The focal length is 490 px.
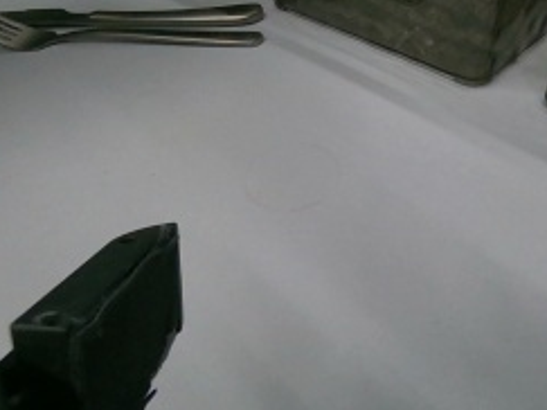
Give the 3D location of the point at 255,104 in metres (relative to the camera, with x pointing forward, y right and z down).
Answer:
(0.238, -0.008, -0.048)

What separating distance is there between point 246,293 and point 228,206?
4.3 cm

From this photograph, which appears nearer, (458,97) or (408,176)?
(408,176)

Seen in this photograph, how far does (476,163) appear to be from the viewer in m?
0.19

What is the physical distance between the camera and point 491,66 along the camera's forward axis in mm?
216

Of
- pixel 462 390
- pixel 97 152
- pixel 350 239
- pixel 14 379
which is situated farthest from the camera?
pixel 97 152

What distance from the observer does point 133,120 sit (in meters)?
0.24

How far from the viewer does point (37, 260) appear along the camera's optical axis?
0.19m

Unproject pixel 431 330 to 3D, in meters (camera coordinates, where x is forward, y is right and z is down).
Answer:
(0.143, 0.048, 0.038)

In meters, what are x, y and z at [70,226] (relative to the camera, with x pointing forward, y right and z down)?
(0.202, -0.079, 0.009)

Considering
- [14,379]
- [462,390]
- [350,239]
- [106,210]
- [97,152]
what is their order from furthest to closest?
[97,152] > [106,210] > [350,239] > [462,390] > [14,379]

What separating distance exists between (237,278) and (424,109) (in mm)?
114

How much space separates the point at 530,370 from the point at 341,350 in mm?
54

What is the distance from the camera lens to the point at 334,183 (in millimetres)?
193

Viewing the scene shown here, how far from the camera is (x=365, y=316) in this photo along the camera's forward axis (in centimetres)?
15.1

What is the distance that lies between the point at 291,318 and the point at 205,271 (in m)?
0.04

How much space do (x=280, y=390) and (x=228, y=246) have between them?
0.191ft

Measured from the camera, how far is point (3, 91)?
283 mm

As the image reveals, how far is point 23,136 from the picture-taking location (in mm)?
251

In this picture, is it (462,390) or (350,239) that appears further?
(350,239)

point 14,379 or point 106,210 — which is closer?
point 14,379

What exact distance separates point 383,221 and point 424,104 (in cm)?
7.2

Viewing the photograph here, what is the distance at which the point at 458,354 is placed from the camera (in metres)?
0.14
